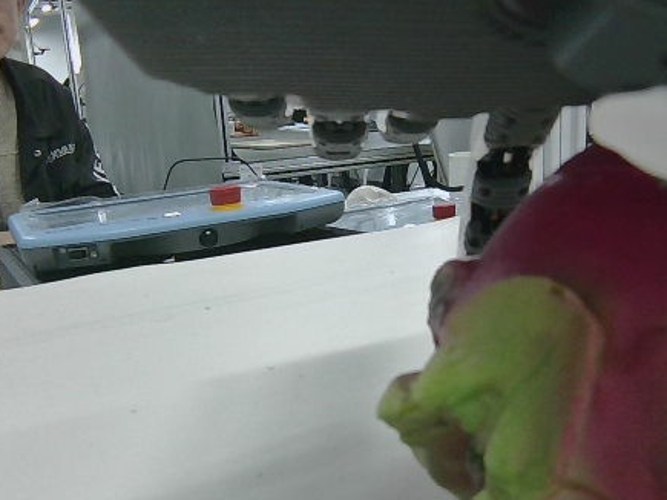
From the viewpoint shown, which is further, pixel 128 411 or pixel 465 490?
pixel 128 411

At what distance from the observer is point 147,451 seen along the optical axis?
23.5 cm

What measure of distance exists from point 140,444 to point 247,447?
38mm

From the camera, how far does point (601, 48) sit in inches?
3.06

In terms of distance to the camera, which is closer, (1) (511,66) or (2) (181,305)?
(1) (511,66)

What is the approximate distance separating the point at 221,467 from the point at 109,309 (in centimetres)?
20.8

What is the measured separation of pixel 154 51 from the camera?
89 millimetres

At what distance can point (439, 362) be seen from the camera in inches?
5.03

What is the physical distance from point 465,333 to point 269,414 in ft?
0.48

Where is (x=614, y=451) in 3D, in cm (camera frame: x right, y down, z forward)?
(4.4, 3.2, 11.0)

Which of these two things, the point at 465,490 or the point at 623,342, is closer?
the point at 623,342

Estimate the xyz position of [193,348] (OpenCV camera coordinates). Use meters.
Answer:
(-0.065, 0.046, 0.331)

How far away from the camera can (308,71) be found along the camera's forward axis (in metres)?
0.09

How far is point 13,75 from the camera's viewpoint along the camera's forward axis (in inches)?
50.07

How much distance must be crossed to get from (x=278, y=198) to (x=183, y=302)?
27.0 centimetres

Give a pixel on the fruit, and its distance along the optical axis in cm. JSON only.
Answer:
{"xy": [626, 433], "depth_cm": 11.0}

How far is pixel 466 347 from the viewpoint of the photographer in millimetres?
125

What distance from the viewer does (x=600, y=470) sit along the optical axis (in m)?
0.11
